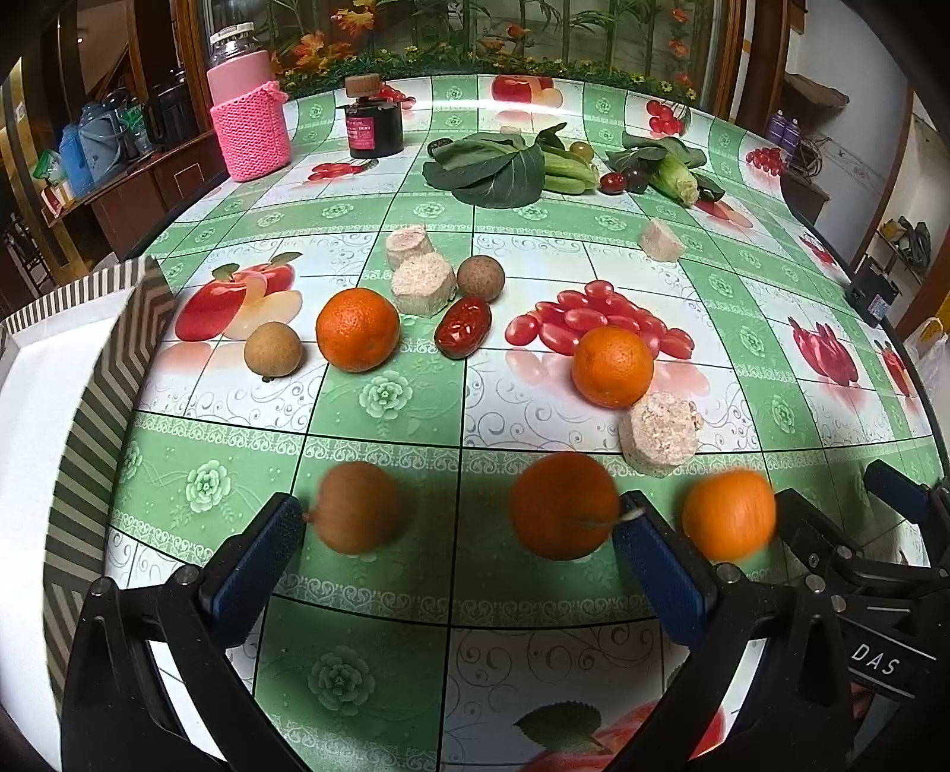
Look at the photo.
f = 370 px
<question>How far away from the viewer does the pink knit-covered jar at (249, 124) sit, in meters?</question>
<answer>0.248 meters</answer>
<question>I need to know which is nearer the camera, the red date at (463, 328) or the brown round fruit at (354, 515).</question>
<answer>the brown round fruit</answer>
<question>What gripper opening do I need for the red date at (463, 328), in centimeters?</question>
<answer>1.8 centimeters</answer>
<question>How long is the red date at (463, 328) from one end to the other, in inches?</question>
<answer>1.1 inches</answer>
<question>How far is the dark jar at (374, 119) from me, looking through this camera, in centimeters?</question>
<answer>27.0 centimeters</answer>
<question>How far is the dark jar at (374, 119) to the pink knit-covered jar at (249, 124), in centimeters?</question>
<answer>13.1 centimeters</answer>
